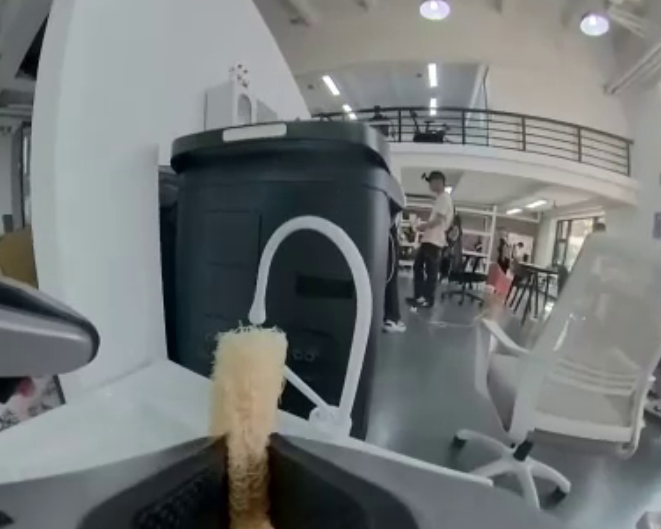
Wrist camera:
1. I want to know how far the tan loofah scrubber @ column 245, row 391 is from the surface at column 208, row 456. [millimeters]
Just about 27 mm.
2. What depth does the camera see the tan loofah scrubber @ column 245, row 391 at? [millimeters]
The depth is 85 mm.
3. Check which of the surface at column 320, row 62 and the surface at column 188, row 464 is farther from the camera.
The surface at column 320, row 62 is deeper.
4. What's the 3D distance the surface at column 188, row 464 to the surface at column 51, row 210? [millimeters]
My estimate is 528 mm.
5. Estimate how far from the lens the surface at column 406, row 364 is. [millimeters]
Estimated at 2081 mm.
